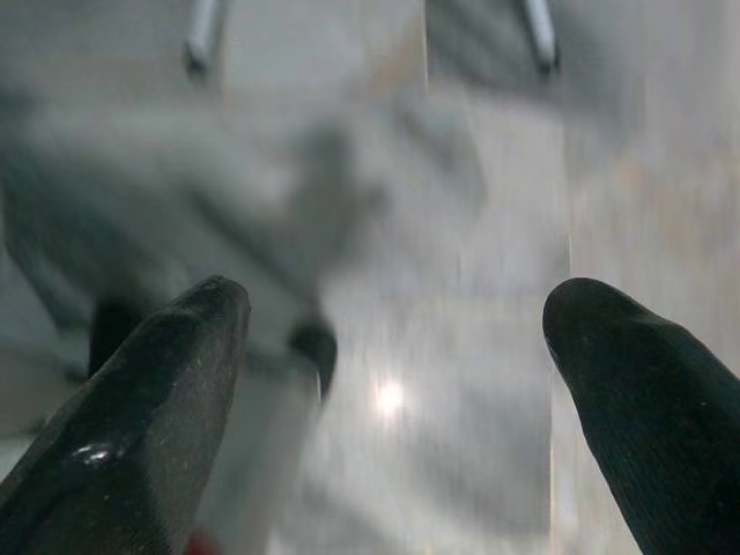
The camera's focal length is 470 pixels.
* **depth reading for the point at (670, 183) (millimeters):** 658
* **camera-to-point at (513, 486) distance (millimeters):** 630
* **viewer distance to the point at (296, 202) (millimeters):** 638
